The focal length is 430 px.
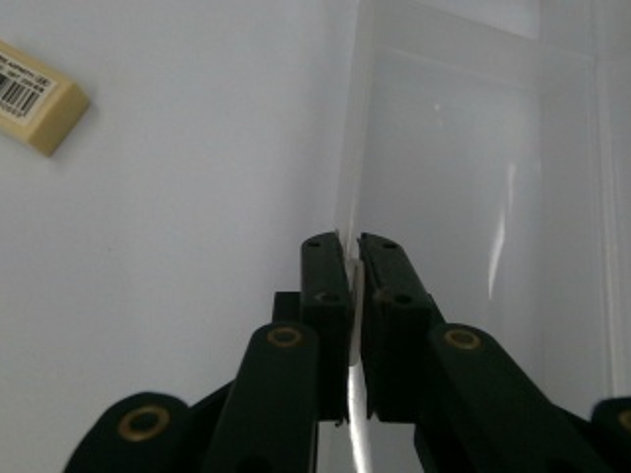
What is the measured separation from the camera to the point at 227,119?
137mm

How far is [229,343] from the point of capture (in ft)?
0.401

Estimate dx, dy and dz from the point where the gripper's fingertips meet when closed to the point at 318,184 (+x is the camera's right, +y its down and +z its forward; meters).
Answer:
(-0.005, -0.023, 0.022)

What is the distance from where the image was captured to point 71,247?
124 millimetres

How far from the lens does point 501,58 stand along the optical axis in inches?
5.81

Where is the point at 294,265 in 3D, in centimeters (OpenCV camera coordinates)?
(-0.6, 0.9, 12.9)

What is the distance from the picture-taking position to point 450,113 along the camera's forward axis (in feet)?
0.473

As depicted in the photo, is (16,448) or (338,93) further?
(338,93)

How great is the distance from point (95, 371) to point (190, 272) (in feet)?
0.122

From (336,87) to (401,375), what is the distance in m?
0.103

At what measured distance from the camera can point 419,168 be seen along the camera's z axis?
0.455 feet

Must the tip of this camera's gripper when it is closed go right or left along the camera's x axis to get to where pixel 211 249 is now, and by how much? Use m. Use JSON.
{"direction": "left", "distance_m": 0.037}

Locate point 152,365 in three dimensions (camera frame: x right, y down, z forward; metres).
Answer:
(-0.046, 0.036, 0.119)

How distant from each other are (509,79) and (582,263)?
2.73 inches

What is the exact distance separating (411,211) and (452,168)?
0.068ft

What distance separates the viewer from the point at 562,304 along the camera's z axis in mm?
106

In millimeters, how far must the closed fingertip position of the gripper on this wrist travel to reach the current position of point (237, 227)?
36

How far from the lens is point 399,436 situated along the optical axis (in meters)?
0.098

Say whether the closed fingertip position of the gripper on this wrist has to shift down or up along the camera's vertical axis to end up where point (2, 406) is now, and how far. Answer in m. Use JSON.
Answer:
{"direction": "down", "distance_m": 0.040}

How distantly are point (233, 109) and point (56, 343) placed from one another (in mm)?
88

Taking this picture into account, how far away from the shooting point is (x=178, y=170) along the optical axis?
0.132m

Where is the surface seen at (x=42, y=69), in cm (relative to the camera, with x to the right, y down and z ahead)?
(-8.0, -4.9, 12.2)

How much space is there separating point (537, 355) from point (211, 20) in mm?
143

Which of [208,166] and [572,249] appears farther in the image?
[208,166]

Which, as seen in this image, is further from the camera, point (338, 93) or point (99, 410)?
point (338, 93)
